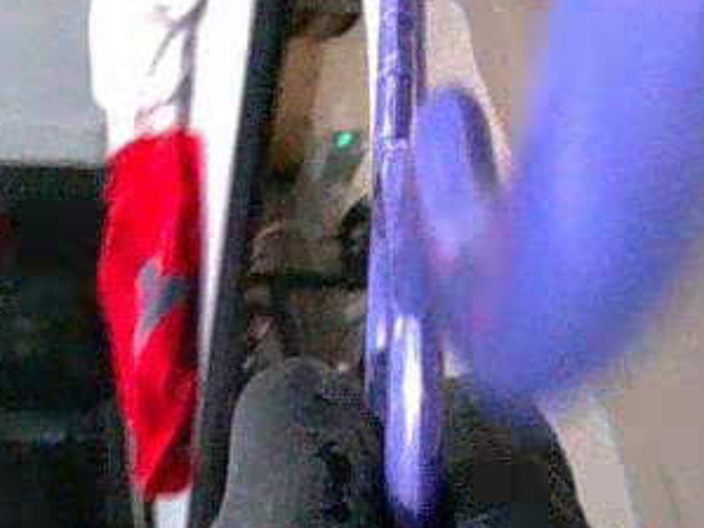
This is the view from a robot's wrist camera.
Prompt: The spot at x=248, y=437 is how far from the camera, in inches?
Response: About 3 inches

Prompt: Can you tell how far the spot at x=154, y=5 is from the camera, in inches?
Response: About 32 inches

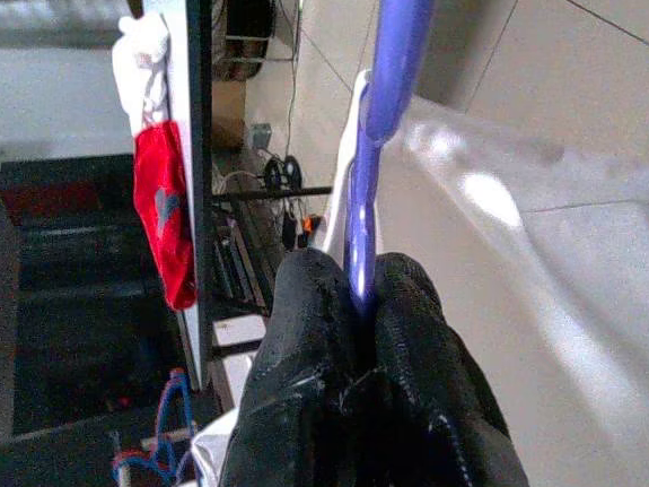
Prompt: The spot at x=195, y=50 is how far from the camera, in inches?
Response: About 22 inches

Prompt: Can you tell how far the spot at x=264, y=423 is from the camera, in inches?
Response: About 2 inches

